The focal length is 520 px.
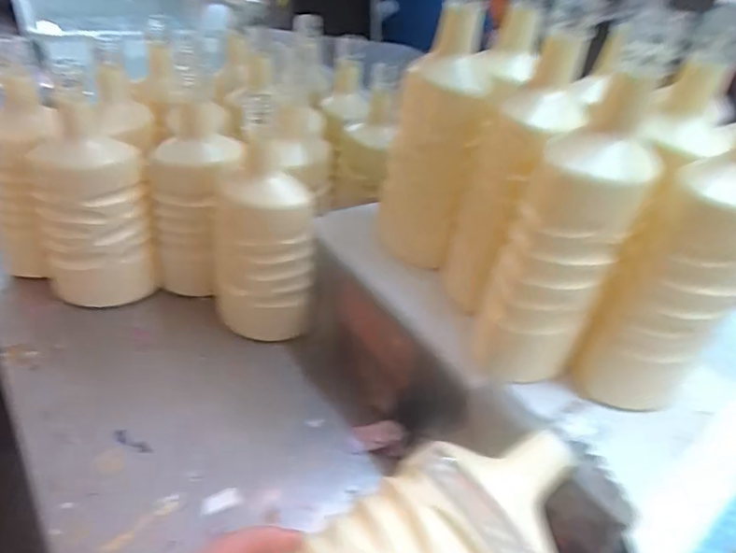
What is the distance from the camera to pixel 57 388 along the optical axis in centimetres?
50.3

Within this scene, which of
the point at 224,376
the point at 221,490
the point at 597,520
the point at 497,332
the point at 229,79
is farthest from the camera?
the point at 229,79

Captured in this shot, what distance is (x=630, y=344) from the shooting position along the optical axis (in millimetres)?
373

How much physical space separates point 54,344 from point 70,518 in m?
0.203

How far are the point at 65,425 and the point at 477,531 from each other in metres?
0.381

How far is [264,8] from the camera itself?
92.6cm

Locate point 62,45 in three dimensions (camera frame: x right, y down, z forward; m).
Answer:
(-0.481, -0.364, 0.824)

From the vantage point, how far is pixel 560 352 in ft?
1.292

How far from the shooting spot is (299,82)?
2.020 ft

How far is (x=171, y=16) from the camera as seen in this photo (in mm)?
987

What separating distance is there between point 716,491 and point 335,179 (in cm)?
52.4

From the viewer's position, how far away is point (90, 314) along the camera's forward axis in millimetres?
583

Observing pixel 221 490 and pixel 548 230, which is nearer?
pixel 548 230

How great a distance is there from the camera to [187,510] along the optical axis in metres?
0.420

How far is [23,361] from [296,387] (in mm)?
266

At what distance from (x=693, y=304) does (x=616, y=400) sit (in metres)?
0.098

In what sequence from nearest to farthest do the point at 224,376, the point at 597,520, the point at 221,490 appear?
1. the point at 597,520
2. the point at 221,490
3. the point at 224,376

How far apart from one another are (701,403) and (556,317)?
155 mm

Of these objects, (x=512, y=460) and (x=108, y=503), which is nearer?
(x=512, y=460)

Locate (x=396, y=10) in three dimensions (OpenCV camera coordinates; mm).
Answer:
(64, -598, 1178)

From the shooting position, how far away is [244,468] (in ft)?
1.499

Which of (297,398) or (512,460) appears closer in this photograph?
(512,460)

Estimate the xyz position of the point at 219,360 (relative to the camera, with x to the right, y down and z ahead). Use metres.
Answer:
(-0.160, 0.090, 0.565)
